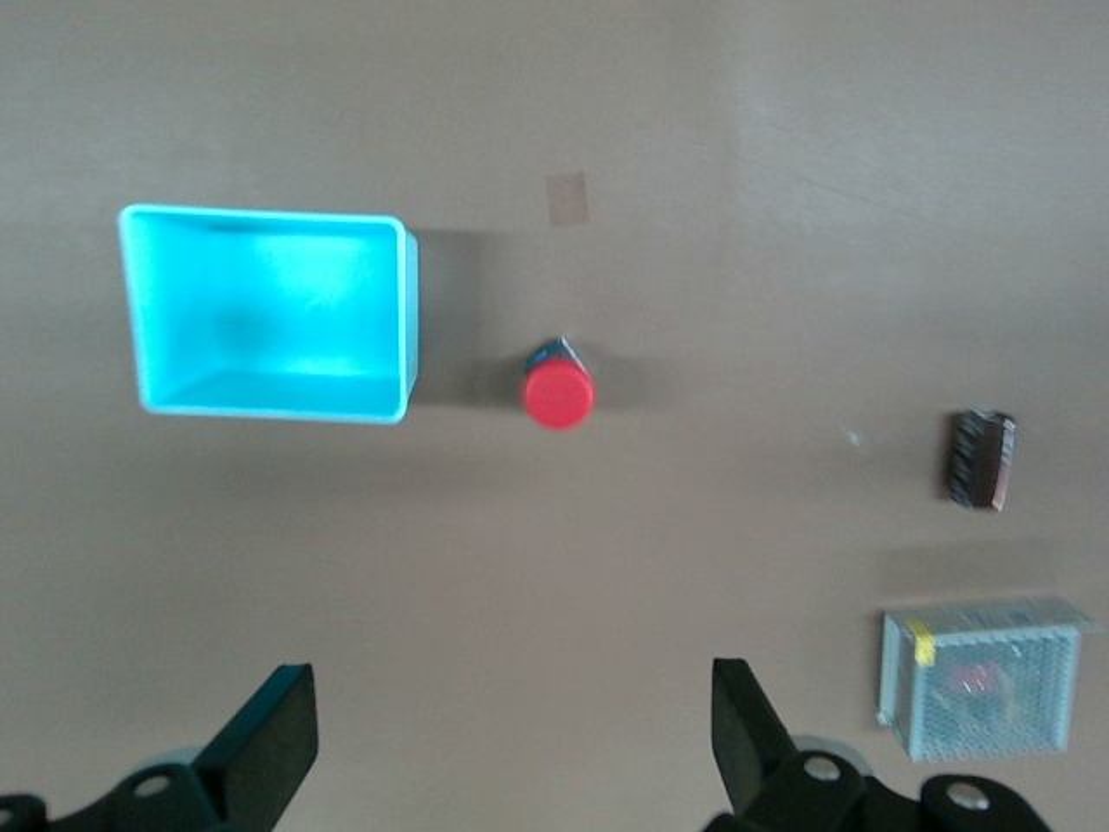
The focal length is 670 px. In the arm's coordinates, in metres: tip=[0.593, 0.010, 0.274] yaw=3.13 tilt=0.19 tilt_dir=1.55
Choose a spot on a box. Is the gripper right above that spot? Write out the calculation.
Box: pixel (278, 392)
Where the gripper would land: (544, 400)
Error right in the picture: about -0.156 m
Error up in the picture: about 0.017 m
Picture right, in the arm's axes = (cos(yaw), sin(yaw)) = (cos(3.13), sin(3.13)) = (-1.000, 0.012)
Picture up, in the arm's axes = (-sin(yaw), cos(yaw)) = (-0.012, -1.000)
Move = error right * picture right + error up * picture up = -0.156 * (-1.000, 0.012) + 0.017 * (-0.012, -1.000) = (0.156, -0.019) m
Goal = tip + move = (0.593, 0.010) + (0.156, -0.019) = (0.749, -0.009) m
Length of the move = sqrt(0.156^2 + (-0.019)^2) = 0.157 m
Lined up (within 0.02 m)? 0.157 >= 0.02, so no
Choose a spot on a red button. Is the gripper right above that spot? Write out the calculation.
Red button: pixel (558, 396)
Where the gripper would land: (544, 400)
Error right in the picture: about 0.010 m
Error up in the picture: about 0.021 m
Picture right, in the arm's axes = (cos(yaw), sin(yaw)) = (cos(3.13), sin(3.13)) = (-1.000, 0.012)
Picture up, in the arm's axes = (-sin(yaw), cos(yaw)) = (-0.012, -1.000)
Move = error right * picture right + error up * picture up = 0.010 * (-1.000, 0.012) + 0.021 * (-0.012, -1.000) = (-0.010, -0.021) m
Goal = tip + move = (0.593, 0.010) + (-0.010, -0.021) = (0.583, -0.011) m
Length of the move = sqrt((-0.010)^2 + (-0.021)^2) = 0.023 m
Lined up (within 0.02 m)? 0.023 >= 0.02, so no
